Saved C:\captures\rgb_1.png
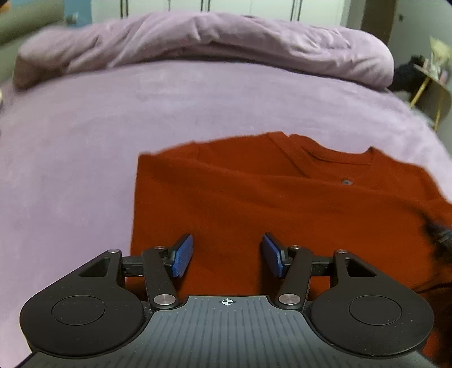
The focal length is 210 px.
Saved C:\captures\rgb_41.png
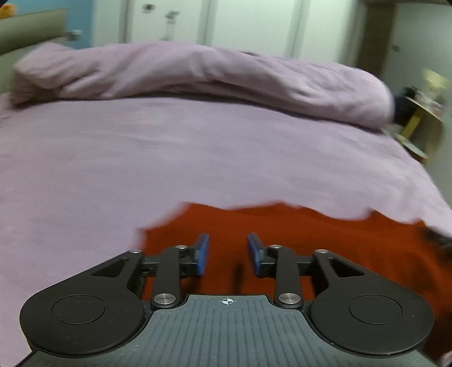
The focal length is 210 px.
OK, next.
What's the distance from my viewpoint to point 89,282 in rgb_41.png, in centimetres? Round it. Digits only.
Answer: 6
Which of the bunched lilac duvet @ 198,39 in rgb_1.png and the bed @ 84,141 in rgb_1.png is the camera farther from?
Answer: bunched lilac duvet
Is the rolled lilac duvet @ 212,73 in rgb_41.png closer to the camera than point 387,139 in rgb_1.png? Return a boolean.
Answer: False
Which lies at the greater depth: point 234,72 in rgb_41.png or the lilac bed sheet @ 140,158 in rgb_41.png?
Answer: point 234,72 in rgb_41.png
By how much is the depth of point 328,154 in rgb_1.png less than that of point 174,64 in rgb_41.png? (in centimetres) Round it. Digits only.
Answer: 29
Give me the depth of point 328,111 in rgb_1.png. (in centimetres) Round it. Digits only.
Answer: 37
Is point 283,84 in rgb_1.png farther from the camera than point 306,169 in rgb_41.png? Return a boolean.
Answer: True
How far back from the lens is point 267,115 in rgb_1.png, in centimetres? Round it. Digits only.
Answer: 33
